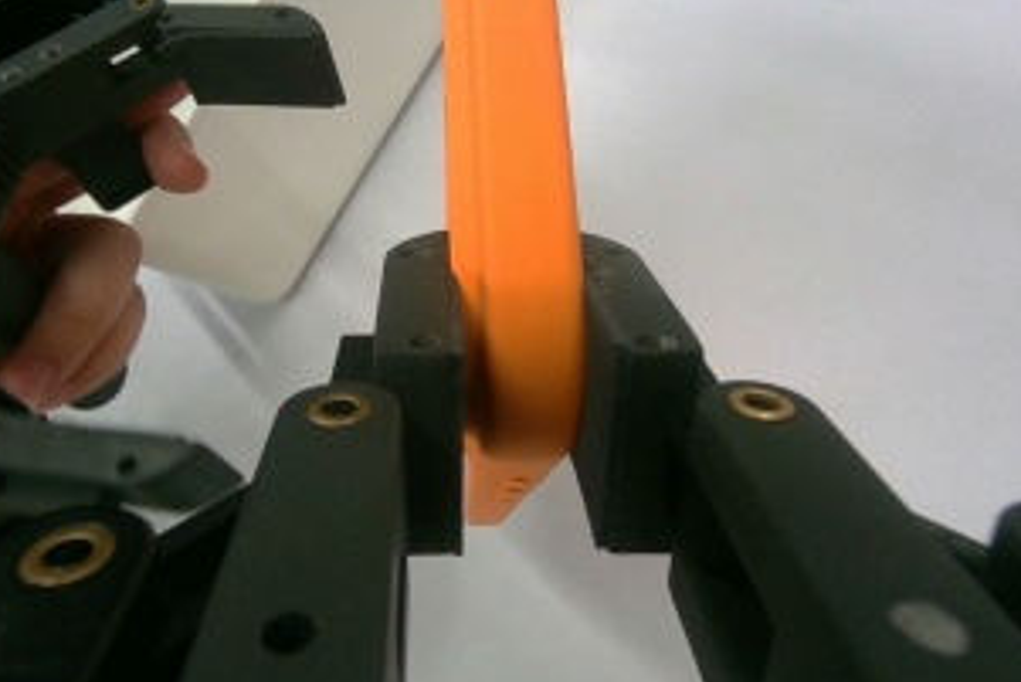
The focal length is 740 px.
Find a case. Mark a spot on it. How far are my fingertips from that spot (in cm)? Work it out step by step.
Where the fingertips would meet: pixel (511, 368), depth ~ 11.2 cm
Case: pixel (517, 161), depth ~ 10.2 cm
Ahead = object depth - fingertip depth = 10.2 - 11.2 = -1.0 cm
Right of the fingertips ~ 0.0 cm
Down from the fingertips ~ -2.9 cm
Total distance = sqrt(ahead**2 + right**2 + down**2) = sqrt((-1.0)**2 + 0.0**2 + (-2.9)**2) = 3.1 cm
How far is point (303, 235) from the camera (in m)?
0.34
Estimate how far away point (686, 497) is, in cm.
8.1
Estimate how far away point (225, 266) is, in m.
0.33
